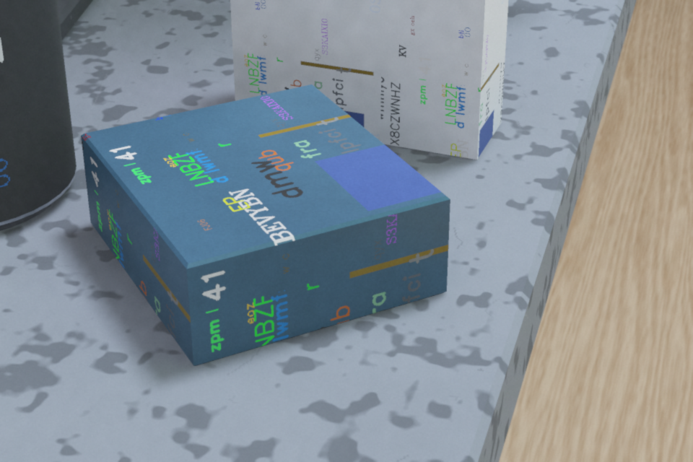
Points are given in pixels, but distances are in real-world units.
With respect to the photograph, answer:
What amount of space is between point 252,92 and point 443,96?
0.064 metres

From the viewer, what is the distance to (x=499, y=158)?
1.394 feet

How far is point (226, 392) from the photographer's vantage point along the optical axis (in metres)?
0.323

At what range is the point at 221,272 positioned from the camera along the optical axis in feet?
1.056

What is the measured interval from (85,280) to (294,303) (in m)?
0.064

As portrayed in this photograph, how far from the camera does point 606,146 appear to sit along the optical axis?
207.9 centimetres

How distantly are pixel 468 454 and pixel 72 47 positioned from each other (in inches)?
10.34

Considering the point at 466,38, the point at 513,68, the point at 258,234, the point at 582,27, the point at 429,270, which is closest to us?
the point at 258,234

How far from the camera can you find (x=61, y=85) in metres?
0.389

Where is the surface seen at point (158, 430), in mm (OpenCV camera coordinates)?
(-42, 45, 311)

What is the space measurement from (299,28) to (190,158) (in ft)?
0.258

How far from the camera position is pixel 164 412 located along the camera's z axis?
31.6 centimetres

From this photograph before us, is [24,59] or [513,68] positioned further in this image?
[513,68]

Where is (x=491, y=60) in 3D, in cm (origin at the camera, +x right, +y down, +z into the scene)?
(4.4, -5.2, 41.6)

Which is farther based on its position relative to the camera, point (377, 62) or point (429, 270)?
point (377, 62)

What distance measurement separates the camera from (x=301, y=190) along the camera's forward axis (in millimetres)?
347

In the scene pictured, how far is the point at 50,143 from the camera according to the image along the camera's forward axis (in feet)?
1.267
